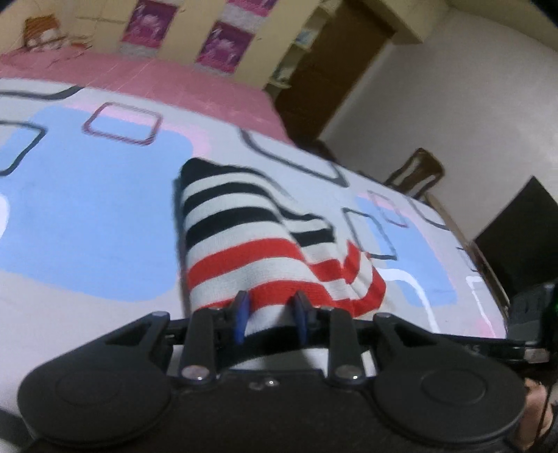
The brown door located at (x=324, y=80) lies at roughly 284.8 centimeters from the camera.
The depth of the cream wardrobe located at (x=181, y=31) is 167.0 centimeters.
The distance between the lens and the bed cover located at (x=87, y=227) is 18.2 centimeters.
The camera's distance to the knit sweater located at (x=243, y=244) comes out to 18.5 centimeters.
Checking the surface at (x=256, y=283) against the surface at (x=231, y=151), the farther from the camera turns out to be the surface at (x=231, y=151).
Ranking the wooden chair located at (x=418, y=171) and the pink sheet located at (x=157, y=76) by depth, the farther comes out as the wooden chair.
